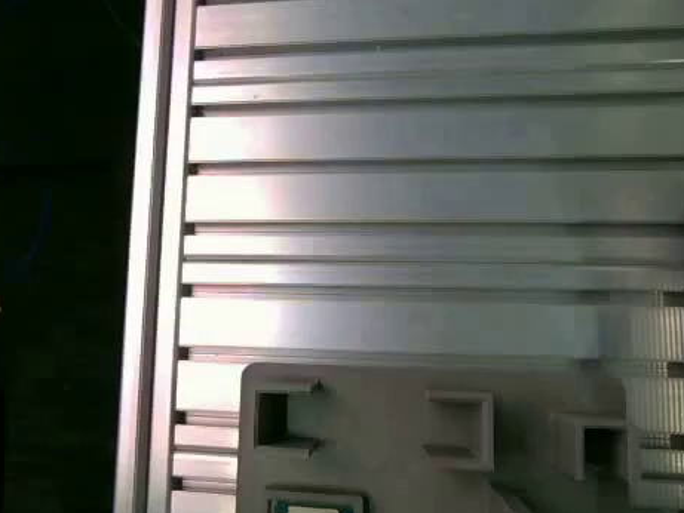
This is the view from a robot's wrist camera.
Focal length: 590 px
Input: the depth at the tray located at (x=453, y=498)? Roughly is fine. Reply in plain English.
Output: I'd estimate 350 millimetres.
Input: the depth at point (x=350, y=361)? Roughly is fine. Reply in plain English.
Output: I'd estimate 353 millimetres.
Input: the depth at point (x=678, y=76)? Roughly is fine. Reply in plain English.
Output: I'd estimate 371 millimetres.
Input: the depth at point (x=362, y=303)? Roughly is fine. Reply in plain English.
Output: I'd estimate 358 millimetres.
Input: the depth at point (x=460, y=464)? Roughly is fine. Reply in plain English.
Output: I'd estimate 325 millimetres.
